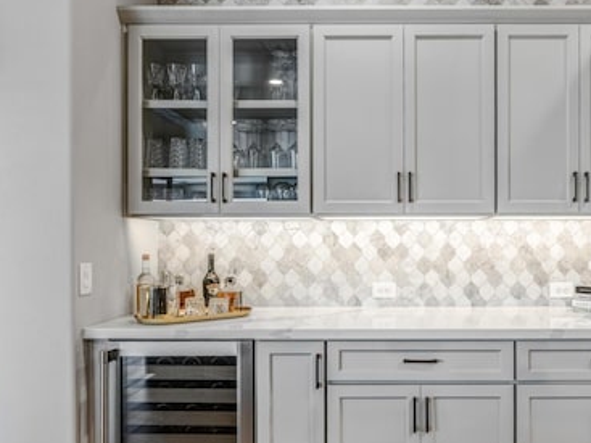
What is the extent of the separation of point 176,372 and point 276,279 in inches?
34.6

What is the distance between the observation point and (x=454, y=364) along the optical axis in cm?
246

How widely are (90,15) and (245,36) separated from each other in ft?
2.24

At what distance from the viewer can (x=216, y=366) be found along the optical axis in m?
2.59

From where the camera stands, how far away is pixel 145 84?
306cm

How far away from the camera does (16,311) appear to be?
256cm

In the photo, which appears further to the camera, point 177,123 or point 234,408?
point 177,123

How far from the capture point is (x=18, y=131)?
2597 millimetres

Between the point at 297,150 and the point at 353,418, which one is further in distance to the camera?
the point at 297,150

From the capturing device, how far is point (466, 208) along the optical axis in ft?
9.21

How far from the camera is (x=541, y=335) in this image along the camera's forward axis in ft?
7.87

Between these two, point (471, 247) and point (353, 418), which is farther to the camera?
point (471, 247)

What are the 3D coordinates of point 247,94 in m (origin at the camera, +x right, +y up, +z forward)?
(-0.23, 0.63, 3.01)

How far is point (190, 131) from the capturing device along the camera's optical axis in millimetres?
3048

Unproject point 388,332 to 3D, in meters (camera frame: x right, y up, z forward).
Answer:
(0.40, -0.48, 2.49)

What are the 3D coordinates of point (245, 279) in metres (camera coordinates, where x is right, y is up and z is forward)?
(-0.27, -0.33, 3.34)

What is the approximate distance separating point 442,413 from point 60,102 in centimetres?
206

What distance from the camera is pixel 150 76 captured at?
3070 mm

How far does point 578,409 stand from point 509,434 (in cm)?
32

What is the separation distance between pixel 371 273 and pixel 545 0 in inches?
71.6

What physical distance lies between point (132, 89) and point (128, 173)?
1.34ft
